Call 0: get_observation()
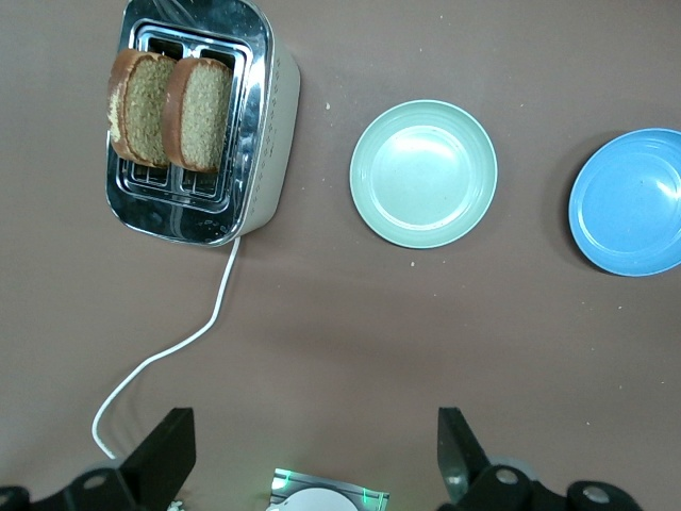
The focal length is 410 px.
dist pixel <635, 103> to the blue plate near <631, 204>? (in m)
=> around 0.132 m
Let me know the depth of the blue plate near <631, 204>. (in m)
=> around 0.562 m
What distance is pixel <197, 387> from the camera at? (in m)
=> around 0.666 m
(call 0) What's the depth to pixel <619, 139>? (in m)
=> around 0.541 m
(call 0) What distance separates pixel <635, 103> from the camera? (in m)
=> around 0.544 m
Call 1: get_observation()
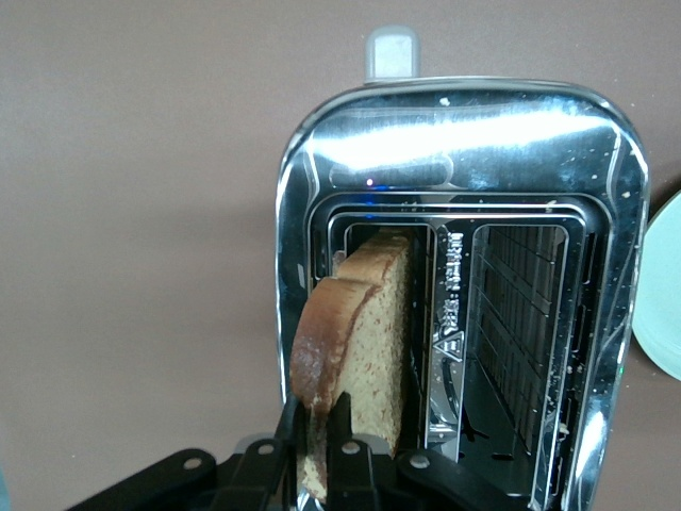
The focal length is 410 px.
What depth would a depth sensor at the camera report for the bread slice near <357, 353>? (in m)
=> around 0.150 m
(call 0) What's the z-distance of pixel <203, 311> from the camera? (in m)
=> around 0.639 m
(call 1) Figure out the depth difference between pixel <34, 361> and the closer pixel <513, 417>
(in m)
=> around 0.186 m
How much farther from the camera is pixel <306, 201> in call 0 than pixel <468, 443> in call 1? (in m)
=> 0.374 m
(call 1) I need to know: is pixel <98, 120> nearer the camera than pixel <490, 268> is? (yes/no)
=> no
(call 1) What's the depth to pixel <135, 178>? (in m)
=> around 0.354 m
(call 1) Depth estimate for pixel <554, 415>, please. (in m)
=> around 0.185 m
